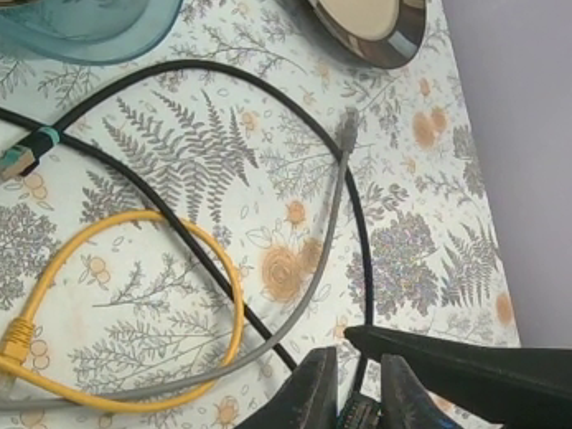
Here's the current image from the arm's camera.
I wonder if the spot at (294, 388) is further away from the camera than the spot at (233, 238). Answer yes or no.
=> No
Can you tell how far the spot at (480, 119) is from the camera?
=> 81.1 centimetres
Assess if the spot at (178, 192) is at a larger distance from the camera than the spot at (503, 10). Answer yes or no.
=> No
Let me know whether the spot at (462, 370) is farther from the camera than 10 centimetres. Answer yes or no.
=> Yes
